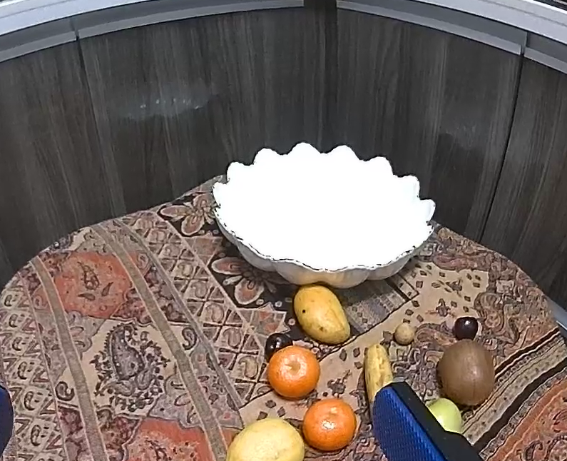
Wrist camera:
more distant of the spot at pixel (237,219) / the spot at pixel (135,394)	spot at pixel (237,219)
the spot at pixel (208,254) range from camera (inches)	21.9
farther one between the spot at pixel (167,414) and the spot at pixel (98,200)	spot at pixel (98,200)
3D distance between the spot at pixel (208,254) and the spot at pixel (98,200) (inches)	8.8
depth to the spot at pixel (508,265) (inches)	21.7
the spot at pixel (308,93) depth value (inches)	32.1
